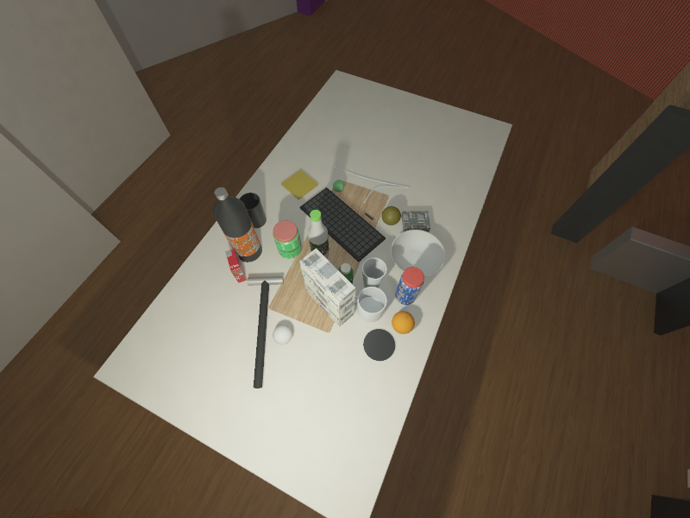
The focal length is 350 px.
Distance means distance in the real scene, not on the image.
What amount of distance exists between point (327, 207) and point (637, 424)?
1.683m

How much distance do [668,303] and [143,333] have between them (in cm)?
232.0

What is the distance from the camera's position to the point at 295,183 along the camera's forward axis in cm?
129.5

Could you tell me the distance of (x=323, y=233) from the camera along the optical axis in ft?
3.342

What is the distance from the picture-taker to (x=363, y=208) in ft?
4.102

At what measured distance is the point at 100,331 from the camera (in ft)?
5.680

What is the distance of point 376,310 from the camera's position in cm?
106.8

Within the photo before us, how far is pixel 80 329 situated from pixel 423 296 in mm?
1716

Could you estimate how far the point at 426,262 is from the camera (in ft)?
3.758

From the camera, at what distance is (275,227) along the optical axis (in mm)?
1069

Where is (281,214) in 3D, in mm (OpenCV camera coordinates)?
(-227, -159, 1239)

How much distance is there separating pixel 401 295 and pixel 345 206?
39.5 centimetres

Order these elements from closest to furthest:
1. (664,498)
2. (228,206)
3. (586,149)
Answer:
(228,206)
(664,498)
(586,149)

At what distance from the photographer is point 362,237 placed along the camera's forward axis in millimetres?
1172

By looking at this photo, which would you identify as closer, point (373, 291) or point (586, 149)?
point (373, 291)

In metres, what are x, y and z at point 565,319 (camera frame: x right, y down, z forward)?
(1.131, 0.308, 1.772)

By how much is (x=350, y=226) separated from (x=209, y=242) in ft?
1.601

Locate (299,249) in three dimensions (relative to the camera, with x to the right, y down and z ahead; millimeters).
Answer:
(-149, -33, 1134)

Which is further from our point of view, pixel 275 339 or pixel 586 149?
pixel 586 149

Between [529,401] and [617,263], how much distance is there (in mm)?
868

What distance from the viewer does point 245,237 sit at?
3.374ft

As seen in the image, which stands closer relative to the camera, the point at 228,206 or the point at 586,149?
the point at 228,206

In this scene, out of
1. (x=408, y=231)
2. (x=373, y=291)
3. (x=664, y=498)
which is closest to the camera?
(x=373, y=291)
